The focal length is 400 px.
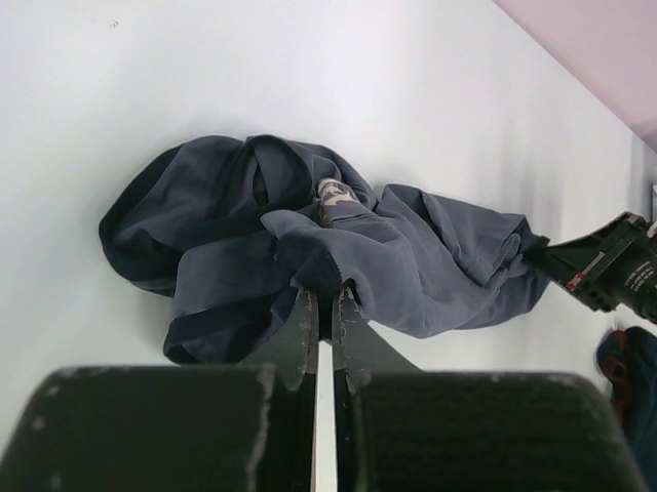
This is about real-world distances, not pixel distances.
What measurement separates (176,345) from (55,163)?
15.7 cm

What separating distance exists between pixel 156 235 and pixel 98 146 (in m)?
0.084

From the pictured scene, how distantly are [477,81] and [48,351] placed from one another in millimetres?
553

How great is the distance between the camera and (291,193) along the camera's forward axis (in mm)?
316

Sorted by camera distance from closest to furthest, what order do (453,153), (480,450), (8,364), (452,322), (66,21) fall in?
(480,450) → (8,364) → (66,21) → (452,322) → (453,153)

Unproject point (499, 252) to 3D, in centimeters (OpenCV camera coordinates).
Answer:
(18.8, 1.0, 44.4)

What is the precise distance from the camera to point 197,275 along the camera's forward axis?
0.941 ft

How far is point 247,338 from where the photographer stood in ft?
0.936

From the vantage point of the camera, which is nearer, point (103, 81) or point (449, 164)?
point (103, 81)

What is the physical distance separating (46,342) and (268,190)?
0.186 metres

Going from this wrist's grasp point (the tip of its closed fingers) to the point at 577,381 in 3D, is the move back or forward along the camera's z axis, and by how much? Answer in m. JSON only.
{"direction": "back", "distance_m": 0.117}

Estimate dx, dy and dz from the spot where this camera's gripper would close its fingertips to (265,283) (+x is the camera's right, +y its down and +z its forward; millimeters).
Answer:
(-49, 12, 152)

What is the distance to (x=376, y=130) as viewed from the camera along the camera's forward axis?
1.416 feet

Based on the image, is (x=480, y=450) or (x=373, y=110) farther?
(x=373, y=110)

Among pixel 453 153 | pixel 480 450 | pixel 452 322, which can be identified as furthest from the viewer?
pixel 453 153

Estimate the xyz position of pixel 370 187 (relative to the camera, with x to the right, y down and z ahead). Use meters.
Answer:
(0.036, -0.055, 0.379)

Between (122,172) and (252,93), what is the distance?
138mm

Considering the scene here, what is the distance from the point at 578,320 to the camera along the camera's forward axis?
1.782ft

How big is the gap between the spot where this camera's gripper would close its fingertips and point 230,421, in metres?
0.120

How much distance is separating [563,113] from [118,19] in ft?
2.018

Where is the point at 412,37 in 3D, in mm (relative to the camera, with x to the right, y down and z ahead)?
(98, -254, 485)

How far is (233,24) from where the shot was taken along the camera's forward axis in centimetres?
37.1

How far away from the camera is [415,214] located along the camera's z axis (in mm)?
402

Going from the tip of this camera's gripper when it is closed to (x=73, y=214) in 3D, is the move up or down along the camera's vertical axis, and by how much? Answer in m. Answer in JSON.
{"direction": "up", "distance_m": 0.038}

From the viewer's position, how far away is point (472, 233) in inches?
17.33

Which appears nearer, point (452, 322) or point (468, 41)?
point (452, 322)

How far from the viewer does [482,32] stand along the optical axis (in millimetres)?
557
